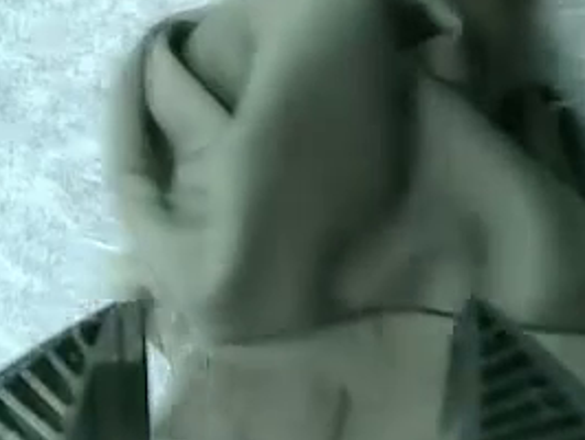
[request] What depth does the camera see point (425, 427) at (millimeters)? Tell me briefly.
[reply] Point (425, 427) appears at a camera distance of 218 mm.
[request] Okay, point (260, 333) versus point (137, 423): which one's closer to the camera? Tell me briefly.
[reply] In the comparison between point (260, 333) and point (137, 423), the closer to the camera is point (137, 423).
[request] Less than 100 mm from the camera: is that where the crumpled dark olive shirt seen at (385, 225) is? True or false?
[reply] False.
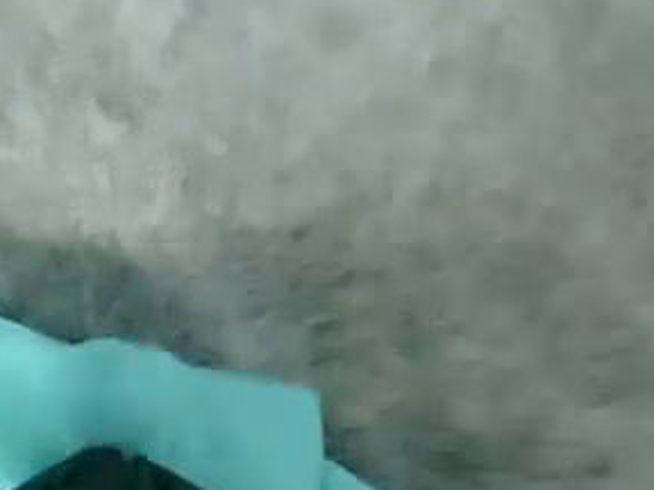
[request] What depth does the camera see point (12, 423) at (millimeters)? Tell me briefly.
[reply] Point (12, 423) appears at a camera distance of 118 mm.
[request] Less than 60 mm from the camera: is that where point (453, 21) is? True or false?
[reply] False.
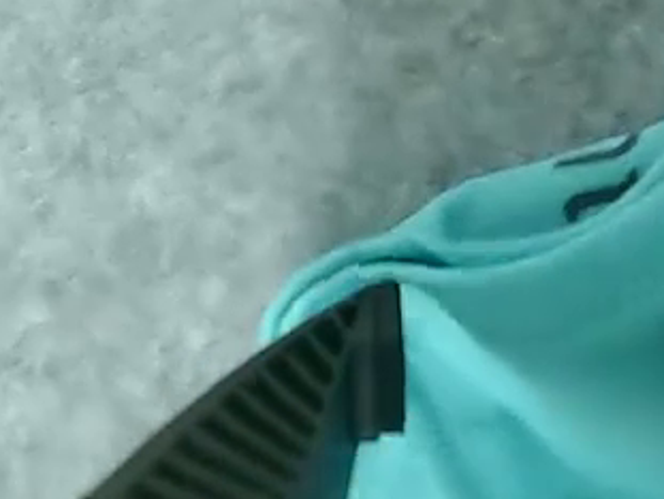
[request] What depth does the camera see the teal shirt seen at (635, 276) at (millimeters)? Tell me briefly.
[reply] The teal shirt seen at (635, 276) appears at a camera distance of 123 mm.
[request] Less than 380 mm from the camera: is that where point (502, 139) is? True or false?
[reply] True.
